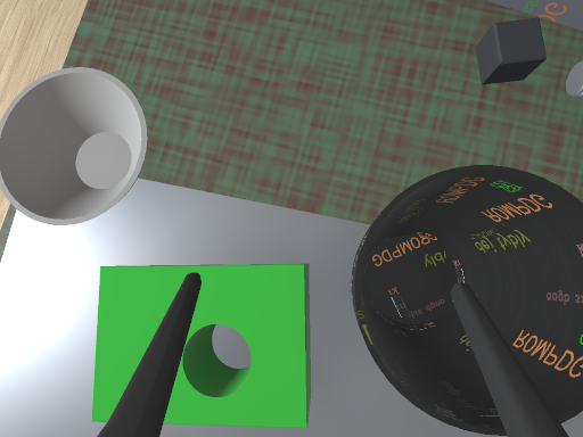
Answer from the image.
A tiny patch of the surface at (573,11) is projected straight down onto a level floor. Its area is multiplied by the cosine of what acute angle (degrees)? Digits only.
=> 90
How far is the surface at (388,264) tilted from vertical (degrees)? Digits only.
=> 90
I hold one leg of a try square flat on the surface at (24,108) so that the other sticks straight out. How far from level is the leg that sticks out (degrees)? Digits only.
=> 30
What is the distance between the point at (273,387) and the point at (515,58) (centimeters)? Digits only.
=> 23.2
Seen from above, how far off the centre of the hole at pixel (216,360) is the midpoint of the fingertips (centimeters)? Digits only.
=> 7.1
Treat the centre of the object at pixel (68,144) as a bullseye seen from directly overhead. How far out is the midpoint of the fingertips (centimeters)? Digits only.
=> 17.6
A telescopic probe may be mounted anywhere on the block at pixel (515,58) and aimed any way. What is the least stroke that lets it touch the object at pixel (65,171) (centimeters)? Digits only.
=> 21.6
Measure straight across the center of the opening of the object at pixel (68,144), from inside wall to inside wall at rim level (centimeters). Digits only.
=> 9.3
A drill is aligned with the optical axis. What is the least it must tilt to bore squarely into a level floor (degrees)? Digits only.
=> 9
